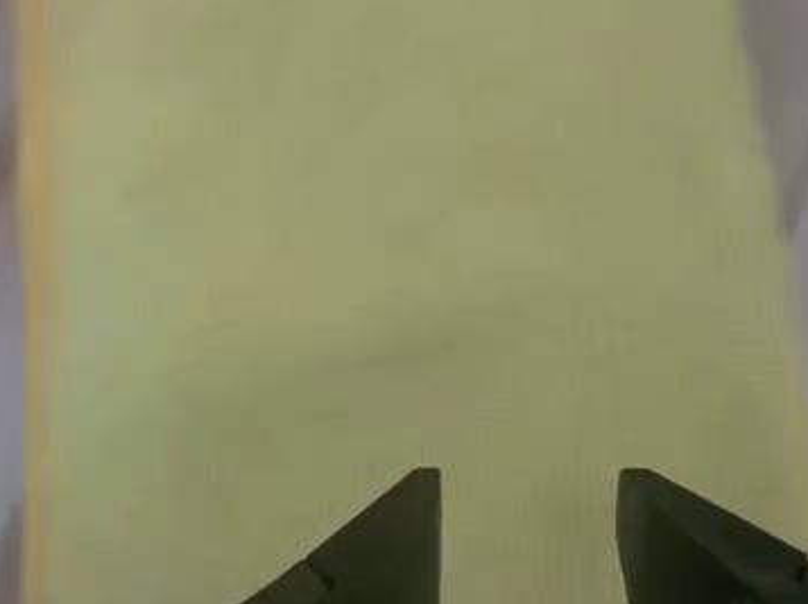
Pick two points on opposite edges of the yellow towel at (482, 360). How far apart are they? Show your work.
True size ≈ 16.0 cm
Opposite edges: (31, 367), (798, 356)
Apparent size = √((798 − 31)² + (367 − 356)²) = 767 px
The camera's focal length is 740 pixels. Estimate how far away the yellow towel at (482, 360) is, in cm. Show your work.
Depth = focal length × true size ÷ apparent size = 740 × 16.0 ÷ 767 = 15.4 cm
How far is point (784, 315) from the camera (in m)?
0.140
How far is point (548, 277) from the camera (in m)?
0.148
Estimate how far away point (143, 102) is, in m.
0.165
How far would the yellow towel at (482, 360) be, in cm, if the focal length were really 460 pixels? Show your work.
Depth = focal length × true size ÷ apparent size = 460 × 16.0 ÷ 767 = 9.6 cm
